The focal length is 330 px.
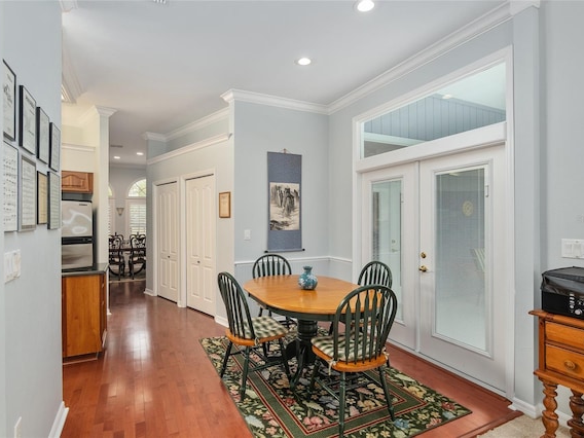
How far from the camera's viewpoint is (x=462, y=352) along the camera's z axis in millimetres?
2962

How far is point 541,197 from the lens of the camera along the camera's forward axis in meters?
2.38

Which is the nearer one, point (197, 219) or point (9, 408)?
point (9, 408)

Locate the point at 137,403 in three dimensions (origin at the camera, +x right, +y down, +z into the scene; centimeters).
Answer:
(-117, 139, 247)

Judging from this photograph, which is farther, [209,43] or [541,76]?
[209,43]

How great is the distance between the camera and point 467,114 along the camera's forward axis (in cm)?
291

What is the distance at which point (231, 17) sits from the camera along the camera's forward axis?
2623 mm

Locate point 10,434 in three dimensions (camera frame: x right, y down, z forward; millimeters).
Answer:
(-1172, 897, 1356)

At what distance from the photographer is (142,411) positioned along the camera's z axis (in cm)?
236

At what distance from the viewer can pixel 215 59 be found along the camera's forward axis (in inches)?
129

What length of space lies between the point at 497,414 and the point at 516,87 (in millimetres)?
2349

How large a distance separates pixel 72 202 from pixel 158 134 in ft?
8.38

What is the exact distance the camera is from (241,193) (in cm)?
422

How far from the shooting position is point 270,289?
9.91 feet

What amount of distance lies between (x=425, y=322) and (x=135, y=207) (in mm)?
8787

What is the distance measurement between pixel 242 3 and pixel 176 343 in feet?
11.1

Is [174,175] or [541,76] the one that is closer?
[541,76]

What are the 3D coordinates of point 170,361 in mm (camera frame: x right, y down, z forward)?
(-1198, 1398, 3230)

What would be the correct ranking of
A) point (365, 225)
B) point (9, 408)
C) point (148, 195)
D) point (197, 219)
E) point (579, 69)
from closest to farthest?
point (9, 408) < point (579, 69) < point (365, 225) < point (197, 219) < point (148, 195)

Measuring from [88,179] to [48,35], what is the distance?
9.24 feet

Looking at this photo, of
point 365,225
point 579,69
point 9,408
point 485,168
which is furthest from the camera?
point 365,225

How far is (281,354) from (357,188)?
2.14 m

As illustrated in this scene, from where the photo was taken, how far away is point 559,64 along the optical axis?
7.49 feet
